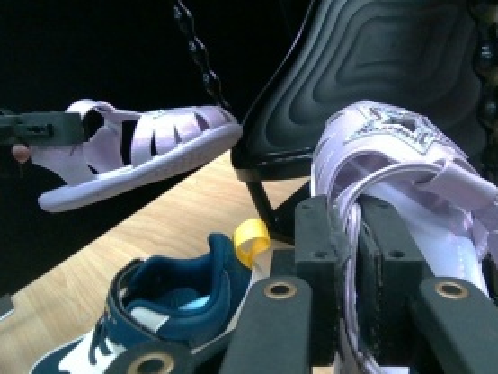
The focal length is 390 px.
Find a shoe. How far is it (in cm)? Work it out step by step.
Pixel: (180, 137)
Opposite edges: (42, 166), (218, 108)
Apparent size = sqrt((218 - 42)^2 + (166 - 108)^2) = 185 px
Actual size ≈ 14.4 cm
Distance from the camera = focal length * actual size / apparent size = 390 * 14.4 / 185 = 30.4 cm
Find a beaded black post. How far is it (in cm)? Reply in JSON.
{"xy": [495, 56], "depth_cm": 18.3}
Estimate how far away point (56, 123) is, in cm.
28.1
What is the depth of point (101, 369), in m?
0.268
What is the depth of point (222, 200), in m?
0.542
